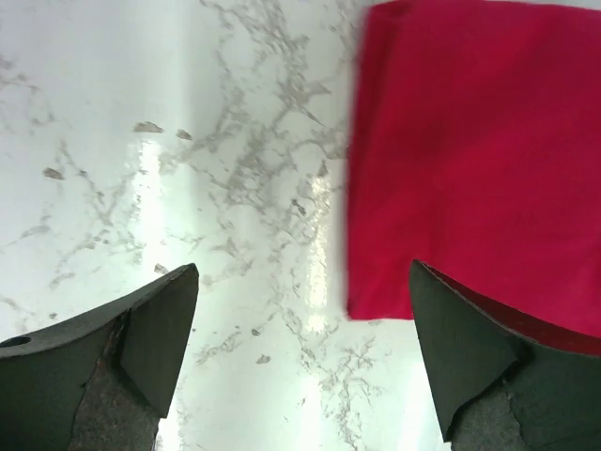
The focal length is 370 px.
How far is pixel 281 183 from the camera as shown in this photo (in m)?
0.249

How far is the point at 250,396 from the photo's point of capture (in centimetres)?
28.9

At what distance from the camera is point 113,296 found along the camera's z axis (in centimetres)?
24.4

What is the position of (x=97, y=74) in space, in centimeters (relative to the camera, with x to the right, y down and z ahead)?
(-11.9, -8.7, 20.8)

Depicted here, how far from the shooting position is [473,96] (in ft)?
0.786

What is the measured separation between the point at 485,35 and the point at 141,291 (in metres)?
0.243

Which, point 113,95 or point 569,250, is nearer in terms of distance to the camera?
point 113,95

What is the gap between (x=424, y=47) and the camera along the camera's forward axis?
0.737 ft

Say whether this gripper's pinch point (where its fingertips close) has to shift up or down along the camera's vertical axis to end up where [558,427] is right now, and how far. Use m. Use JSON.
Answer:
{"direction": "down", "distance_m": 0.017}

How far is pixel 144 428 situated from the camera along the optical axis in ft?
0.327

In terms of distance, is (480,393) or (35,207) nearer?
(480,393)

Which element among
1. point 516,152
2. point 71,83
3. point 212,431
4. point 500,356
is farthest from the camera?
point 212,431

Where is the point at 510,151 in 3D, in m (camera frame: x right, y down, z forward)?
(0.145, -0.053, 0.260)

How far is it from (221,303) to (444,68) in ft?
0.709

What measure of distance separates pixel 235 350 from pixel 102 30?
0.732 ft

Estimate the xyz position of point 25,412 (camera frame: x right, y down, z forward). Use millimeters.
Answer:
(-46, 31, 60)

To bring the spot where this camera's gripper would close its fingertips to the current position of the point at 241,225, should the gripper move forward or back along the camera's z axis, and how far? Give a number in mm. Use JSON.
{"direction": "forward", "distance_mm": 101}

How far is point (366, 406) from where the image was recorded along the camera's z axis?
0.318 meters

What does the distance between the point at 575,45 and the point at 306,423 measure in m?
0.347

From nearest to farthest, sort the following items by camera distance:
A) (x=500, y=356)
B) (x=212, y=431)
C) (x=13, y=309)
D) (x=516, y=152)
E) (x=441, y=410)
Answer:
(x=500, y=356)
(x=441, y=410)
(x=13, y=309)
(x=516, y=152)
(x=212, y=431)

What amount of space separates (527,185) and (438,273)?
0.636 feet

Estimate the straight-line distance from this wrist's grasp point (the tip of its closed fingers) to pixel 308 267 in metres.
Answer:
0.121

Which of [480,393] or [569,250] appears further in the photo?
[569,250]

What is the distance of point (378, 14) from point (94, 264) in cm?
24.2

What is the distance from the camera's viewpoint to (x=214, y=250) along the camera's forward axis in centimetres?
25.1

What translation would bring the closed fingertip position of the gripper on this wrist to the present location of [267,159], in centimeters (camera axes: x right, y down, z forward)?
(-2.4, -6.3, 9.3)

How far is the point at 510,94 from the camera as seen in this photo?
0.800 ft
